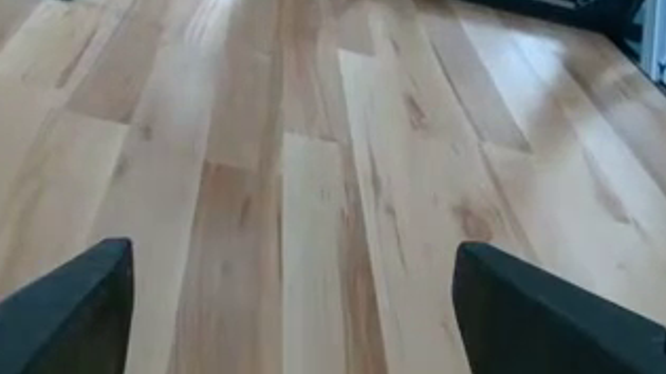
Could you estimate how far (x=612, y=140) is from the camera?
1.786 ft

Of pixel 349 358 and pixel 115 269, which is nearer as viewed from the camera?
pixel 115 269

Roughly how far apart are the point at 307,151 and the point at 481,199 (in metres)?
0.106

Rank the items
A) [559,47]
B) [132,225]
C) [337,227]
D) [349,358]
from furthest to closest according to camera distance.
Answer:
[559,47] > [337,227] > [132,225] > [349,358]

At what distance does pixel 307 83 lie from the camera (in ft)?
1.567

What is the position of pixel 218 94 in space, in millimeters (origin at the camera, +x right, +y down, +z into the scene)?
(-73, -59, 428)

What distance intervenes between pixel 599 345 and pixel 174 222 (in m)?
0.263

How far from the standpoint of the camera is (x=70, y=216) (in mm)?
300

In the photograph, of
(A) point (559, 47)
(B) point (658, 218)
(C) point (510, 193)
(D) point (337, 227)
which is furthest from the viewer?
(A) point (559, 47)

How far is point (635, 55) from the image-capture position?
0.737m

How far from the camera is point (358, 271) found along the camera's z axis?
0.331 m

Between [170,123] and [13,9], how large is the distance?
6.35 inches

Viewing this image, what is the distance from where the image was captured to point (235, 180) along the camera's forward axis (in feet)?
1.179

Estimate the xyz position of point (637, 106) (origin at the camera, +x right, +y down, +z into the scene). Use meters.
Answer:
(0.259, -0.070, 0.621)

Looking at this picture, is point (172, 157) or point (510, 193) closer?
point (172, 157)

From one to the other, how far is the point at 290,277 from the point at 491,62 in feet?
1.210

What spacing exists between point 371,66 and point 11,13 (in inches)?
10.41

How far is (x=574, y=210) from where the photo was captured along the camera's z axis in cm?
43.9

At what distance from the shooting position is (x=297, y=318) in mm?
294

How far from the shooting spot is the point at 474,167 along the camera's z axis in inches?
17.55

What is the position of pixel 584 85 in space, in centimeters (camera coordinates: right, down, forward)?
(21.7, -9.0, 62.5)

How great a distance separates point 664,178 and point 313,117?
0.847 feet
